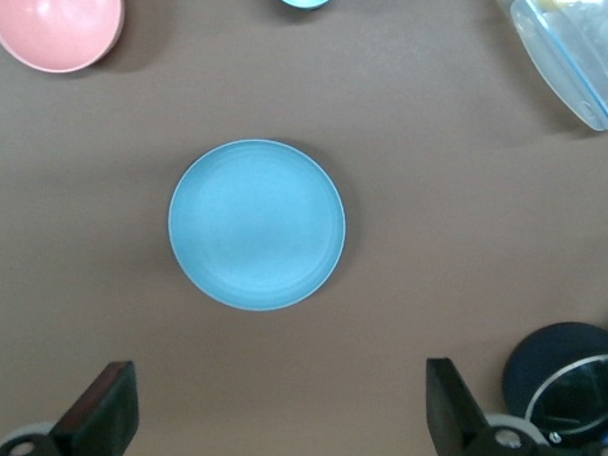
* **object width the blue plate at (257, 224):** 20.0cm
